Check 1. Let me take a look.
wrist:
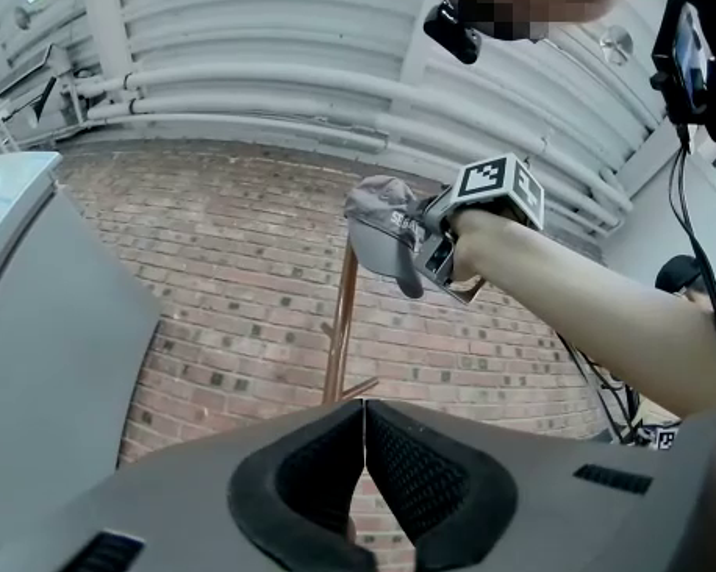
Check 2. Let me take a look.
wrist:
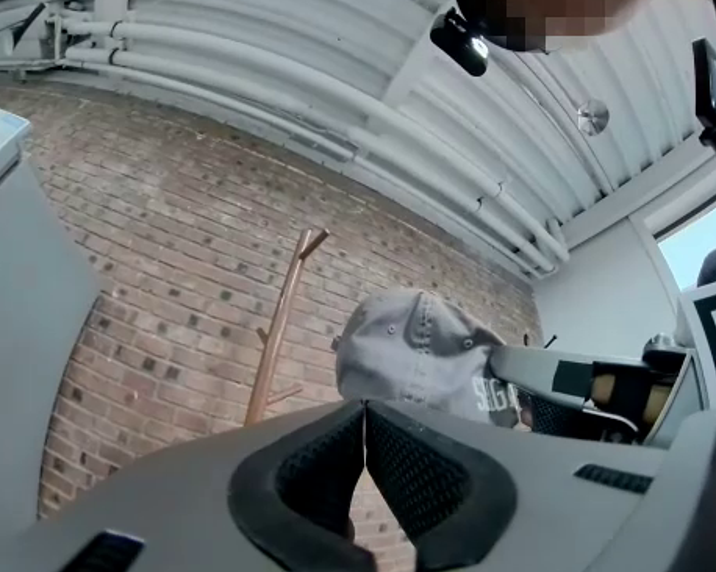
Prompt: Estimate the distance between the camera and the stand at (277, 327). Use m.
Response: 0.465

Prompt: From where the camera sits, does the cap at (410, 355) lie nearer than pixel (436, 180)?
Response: yes

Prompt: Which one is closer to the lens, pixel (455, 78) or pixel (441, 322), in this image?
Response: pixel (441, 322)

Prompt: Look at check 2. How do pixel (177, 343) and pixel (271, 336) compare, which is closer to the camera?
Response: pixel (271, 336)

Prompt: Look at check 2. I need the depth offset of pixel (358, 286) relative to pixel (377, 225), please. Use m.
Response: -0.230

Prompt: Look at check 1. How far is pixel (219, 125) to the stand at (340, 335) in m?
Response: 1.466

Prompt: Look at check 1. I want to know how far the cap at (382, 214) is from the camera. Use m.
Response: 0.365

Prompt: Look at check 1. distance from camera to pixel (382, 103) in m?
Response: 1.183

